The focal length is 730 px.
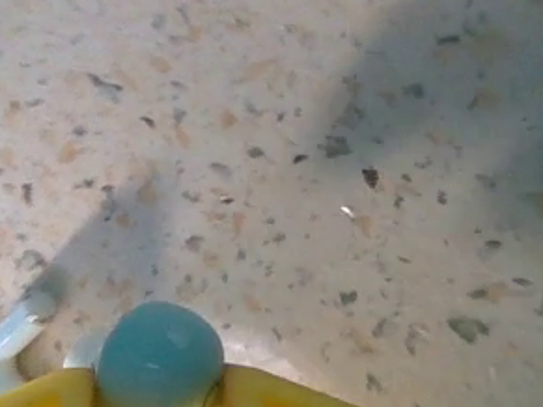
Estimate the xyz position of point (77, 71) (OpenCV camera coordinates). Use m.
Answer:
(-0.030, -0.021, 0.110)

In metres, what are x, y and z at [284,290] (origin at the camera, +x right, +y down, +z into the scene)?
(0.001, 0.012, 0.103)

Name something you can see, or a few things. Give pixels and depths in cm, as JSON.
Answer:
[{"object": "pale blue earbud", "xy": [155, 376], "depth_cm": 8.8}, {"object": "white stem", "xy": [6, 350], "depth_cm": 12.3}]

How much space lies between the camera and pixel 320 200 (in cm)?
9.8

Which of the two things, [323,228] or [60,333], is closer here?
[323,228]

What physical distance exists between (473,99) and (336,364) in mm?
39

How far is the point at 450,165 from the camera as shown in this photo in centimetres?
8.9

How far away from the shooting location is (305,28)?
93 millimetres

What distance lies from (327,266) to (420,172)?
0.059 ft

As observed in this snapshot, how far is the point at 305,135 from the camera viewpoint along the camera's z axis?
96 millimetres

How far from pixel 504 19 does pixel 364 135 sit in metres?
0.021

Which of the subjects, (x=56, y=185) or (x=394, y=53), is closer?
(x=394, y=53)

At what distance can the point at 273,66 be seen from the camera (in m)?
0.096

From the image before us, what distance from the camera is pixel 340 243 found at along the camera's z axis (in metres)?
0.098

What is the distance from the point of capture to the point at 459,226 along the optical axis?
0.091 m

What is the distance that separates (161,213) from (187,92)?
1.9 cm

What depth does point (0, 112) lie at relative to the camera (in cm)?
11.9
